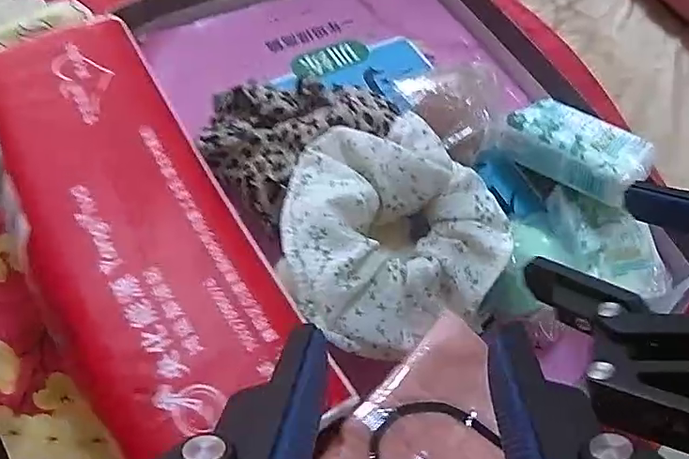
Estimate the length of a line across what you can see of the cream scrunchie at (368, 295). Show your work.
True size ~ 9.1 cm
Edges: (301, 156), (462, 316)
Size in the image = sqrt((462 - 301)**2 + (316 - 156)**2) = 227 px
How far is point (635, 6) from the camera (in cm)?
50.1
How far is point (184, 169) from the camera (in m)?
0.18
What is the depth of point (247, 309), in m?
0.17
